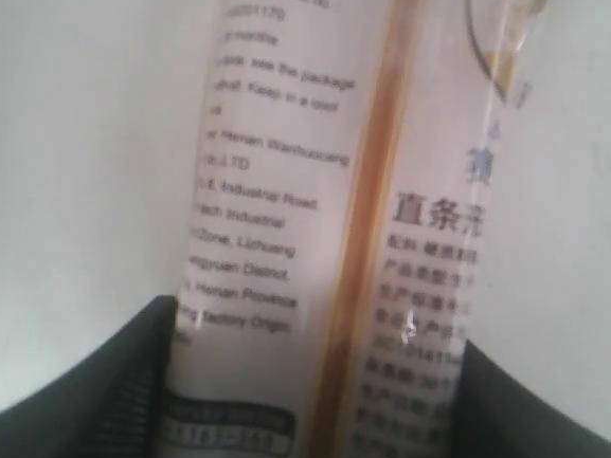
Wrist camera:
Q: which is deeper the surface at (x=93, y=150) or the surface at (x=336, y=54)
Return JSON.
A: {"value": "surface at (x=93, y=150)"}
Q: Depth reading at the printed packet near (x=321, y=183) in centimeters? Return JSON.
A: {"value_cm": 8.2}
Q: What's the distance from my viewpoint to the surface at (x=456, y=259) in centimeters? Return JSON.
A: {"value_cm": 8.3}
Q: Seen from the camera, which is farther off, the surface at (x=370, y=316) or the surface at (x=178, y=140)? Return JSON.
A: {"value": "surface at (x=178, y=140)"}
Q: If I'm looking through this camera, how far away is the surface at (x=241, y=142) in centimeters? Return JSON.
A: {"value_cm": 7.9}
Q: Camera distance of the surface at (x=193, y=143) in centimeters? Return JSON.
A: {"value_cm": 12.0}
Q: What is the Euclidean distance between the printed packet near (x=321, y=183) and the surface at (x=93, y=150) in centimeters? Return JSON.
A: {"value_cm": 6.4}
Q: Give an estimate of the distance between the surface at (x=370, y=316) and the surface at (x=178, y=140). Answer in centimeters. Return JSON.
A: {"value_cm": 6.3}
